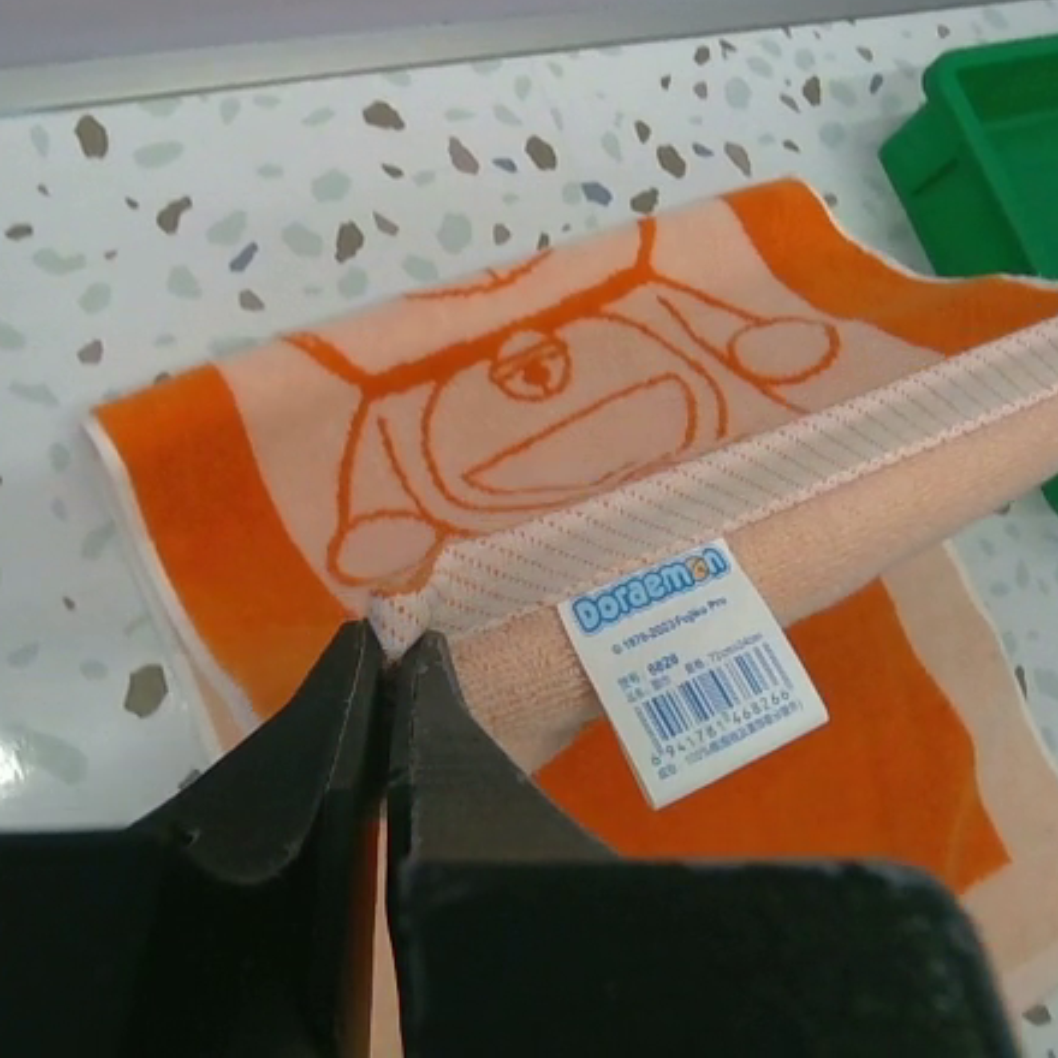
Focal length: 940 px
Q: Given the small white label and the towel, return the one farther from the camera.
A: The towel
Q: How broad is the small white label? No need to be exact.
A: Approximately 3 cm
